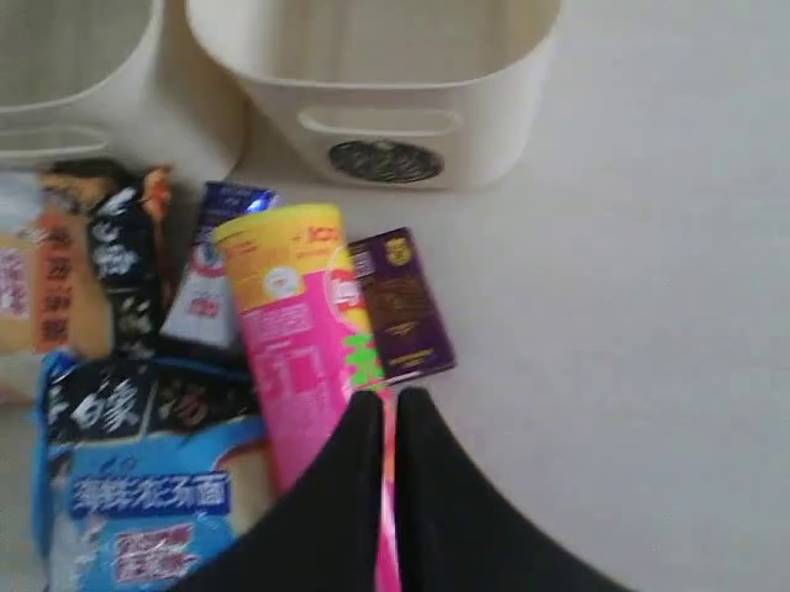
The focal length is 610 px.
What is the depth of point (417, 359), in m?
0.348
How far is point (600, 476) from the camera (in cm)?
34.3
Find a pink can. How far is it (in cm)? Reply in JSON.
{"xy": [298, 357], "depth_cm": 29.9}
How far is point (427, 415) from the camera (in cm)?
10.3
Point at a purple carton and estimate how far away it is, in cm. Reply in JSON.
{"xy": [403, 302], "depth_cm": 35.8}
